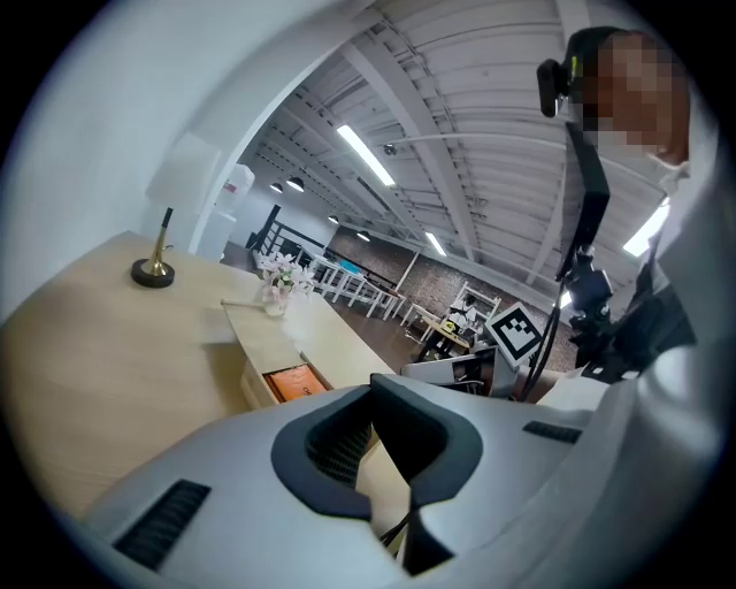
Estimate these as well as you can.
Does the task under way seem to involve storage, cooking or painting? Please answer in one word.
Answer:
Storage
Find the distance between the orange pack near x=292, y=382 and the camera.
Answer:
0.25 m.
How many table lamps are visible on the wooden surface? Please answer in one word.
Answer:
One
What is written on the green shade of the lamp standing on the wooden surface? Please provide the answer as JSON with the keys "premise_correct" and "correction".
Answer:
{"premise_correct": false, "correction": "The lamp's shade is white, not green, and no writing is visible on it."}
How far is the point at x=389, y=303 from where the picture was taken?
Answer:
4.38 m.
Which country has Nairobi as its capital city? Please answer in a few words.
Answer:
Nairobi is Kenya's capital.
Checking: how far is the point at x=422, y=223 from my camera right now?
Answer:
4.21 m.
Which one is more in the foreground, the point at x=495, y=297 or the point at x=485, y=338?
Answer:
The point at x=485, y=338.
